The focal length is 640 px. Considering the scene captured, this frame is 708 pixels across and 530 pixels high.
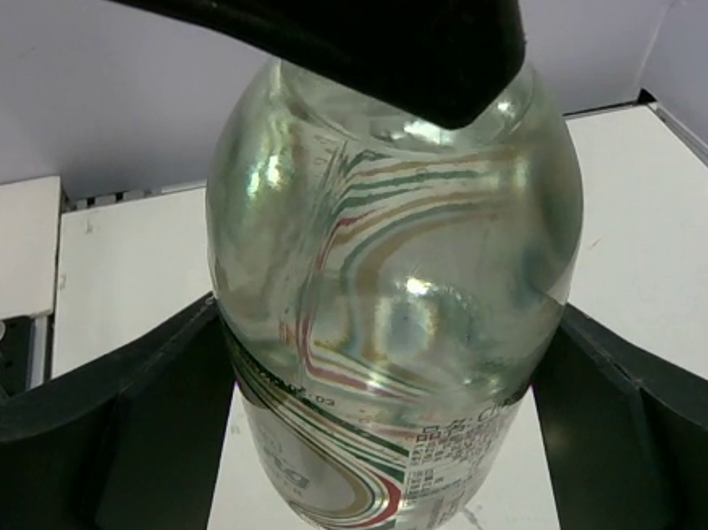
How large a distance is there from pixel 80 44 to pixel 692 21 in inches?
26.46

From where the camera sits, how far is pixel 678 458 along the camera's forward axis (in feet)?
0.235

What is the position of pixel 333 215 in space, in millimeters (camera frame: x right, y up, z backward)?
(-3, 7, -95)

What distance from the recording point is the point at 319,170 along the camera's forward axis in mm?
94

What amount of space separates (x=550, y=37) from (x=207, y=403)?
72.1 cm

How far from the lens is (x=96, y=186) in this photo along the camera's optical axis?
71.3 cm

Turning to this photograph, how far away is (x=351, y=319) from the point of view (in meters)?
0.100

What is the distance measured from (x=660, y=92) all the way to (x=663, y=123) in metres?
0.062

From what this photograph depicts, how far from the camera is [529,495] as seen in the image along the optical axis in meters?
0.466

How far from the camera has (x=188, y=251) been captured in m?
0.624

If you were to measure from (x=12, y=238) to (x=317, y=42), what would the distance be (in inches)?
25.75

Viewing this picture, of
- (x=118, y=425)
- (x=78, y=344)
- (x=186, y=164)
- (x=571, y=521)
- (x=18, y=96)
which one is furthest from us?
(x=186, y=164)

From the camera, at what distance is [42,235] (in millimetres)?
629

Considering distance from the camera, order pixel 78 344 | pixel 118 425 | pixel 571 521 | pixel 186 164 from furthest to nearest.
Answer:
1. pixel 186 164
2. pixel 78 344
3. pixel 571 521
4. pixel 118 425

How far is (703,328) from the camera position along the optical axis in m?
0.556

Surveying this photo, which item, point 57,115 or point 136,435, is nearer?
point 136,435

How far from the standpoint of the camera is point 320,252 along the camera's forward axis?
0.098m

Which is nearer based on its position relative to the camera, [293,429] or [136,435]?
[136,435]

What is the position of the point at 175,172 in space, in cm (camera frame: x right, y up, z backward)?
(-20.3, 10.6, -72.7)

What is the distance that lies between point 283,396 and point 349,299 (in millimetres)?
26

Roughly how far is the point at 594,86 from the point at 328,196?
2.664ft

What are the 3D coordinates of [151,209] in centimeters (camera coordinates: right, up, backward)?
(-20.9, 5.8, -66.3)

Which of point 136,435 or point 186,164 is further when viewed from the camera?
point 186,164
